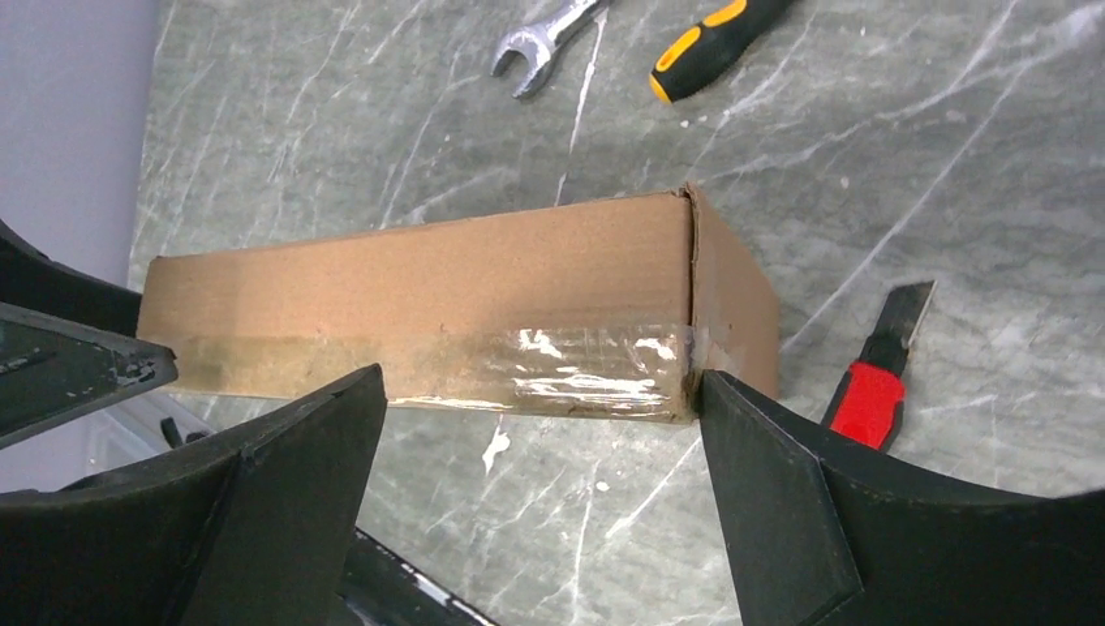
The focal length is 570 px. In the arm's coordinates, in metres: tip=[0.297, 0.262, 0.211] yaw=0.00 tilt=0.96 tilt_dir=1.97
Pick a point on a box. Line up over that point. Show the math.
Box: at (546, 312)
Spot straight below the gripper: (553, 378)
Gap right in the image ≈ -0.005 m
Gap up in the image ≈ 0.018 m
Image right, in the arm's axes = (cos(yaw), sin(yaw)) = (cos(0.00), sin(0.00)) = (1.000, 0.000)
Image up, in the arm's axes = (-sin(yaw), cos(yaw)) = (0.000, 1.000)
Move = gap right · image right + gap up · image up = -0.005 · (1.000, 0.000) + 0.018 · (0.000, 1.000) = (-0.005, 0.018) m
Goal = tip + move = (0.297, 0.262) + (-0.005, 0.018) = (0.292, 0.280) m
Distance to move = √((-0.005)² + 0.018²) = 0.019 m
Lined up before moving (within 0.02 m)? 0.019 < 0.02, so yes
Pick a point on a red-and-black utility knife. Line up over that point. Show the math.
Red-and-black utility knife: at (864, 407)
Spot straight below the gripper: (553, 378)
Gap right in the image ≈ 0.070 m
Gap up in the image ≈ -0.031 m
Image right, in the arm's axes = (cos(yaw), sin(yaw)) = (cos(0.00), sin(0.00)) = (1.000, 0.000)
Image up, in the arm's axes = (-sin(yaw), cos(yaw)) = (0.000, 1.000)
Move = gap right · image right + gap up · image up = 0.070 · (1.000, 0.000) + (-0.031) · (0.000, 1.000) = (0.070, -0.031) m
Goal = tip + move = (0.297, 0.262) + (0.070, -0.031) = (0.367, 0.231) m
Distance to move = √(0.070² + (-0.031)²) = 0.077 m
Lined up before moving (within 0.02 m)? 0.077 ≥ 0.02, so no
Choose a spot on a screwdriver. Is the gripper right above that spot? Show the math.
Screwdriver: at (704, 52)
Spot straight below the gripper: (553, 378)
Gap right in the image ≈ -0.004 m
Gap up in the image ≈ 0.150 m
Image right, in the arm's axes = (cos(yaw), sin(yaw)) = (cos(0.00), sin(0.00)) = (1.000, 0.000)
Image up, in the arm's axes = (-sin(yaw), cos(yaw)) = (0.000, 1.000)
Move = gap right · image right + gap up · image up = -0.004 · (1.000, 0.000) + 0.150 · (0.000, 1.000) = (-0.004, 0.150) m
Goal = tip + move = (0.297, 0.262) + (-0.004, 0.150) = (0.293, 0.412) m
Distance to move = √((-0.004)² + 0.150²) = 0.150 m
Lined up (within 0.02 m)? 0.150 ≥ 0.02, so no
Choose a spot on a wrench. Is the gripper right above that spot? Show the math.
Wrench: at (530, 42)
Spot straight below the gripper: (553, 378)
Gap right in the image ≈ -0.120 m
Gap up in the image ≈ 0.188 m
Image right, in the arm's axes = (cos(yaw), sin(yaw)) = (cos(0.00), sin(0.00)) = (1.000, 0.000)
Image up, in the arm's axes = (-sin(yaw), cos(yaw)) = (0.000, 1.000)
Move = gap right · image right + gap up · image up = -0.120 · (1.000, 0.000) + 0.188 · (0.000, 1.000) = (-0.120, 0.188) m
Goal = tip + move = (0.297, 0.262) + (-0.120, 0.188) = (0.177, 0.450) m
Distance to move = √((-0.120)² + 0.188²) = 0.223 m
Lined up (within 0.02 m)? 0.223 ≥ 0.02, so no
